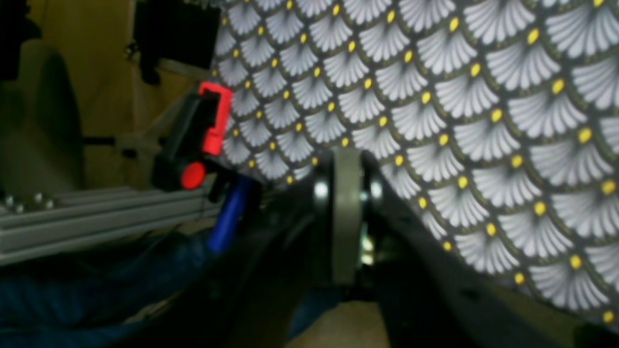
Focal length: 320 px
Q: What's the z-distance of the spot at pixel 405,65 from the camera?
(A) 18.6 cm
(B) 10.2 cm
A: (A)
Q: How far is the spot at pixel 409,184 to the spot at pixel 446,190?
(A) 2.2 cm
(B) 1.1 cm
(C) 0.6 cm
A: (A)
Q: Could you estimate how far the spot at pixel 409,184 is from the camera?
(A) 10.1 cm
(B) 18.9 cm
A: (B)
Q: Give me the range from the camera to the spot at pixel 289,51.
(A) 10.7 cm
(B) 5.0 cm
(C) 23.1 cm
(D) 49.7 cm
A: (C)
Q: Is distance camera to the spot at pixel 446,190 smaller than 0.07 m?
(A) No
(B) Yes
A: (A)
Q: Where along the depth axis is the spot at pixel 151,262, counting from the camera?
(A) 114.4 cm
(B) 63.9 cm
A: (B)
